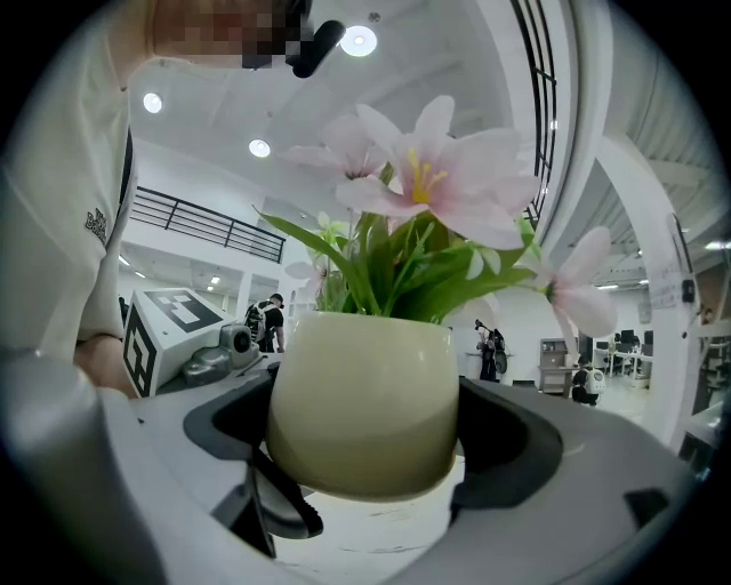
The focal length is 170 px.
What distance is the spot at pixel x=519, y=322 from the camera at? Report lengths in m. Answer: Approximately 2.998 meters.
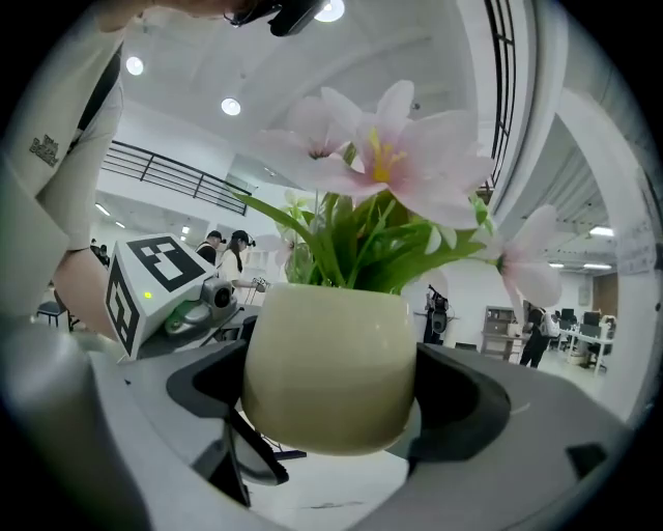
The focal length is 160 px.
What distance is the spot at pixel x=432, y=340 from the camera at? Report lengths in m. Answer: Approximately 2.706 meters.
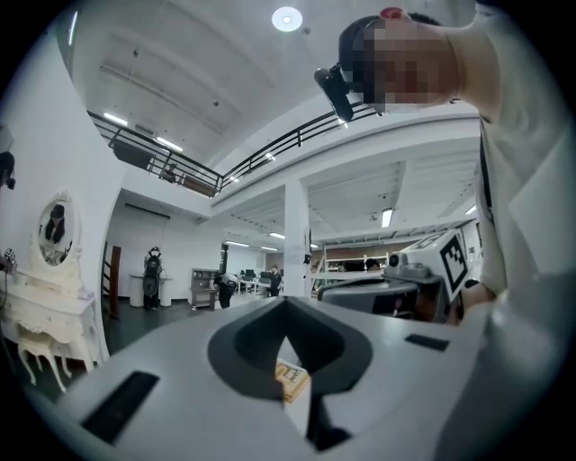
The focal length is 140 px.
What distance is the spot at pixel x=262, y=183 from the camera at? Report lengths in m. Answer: Approximately 2.110 meters.
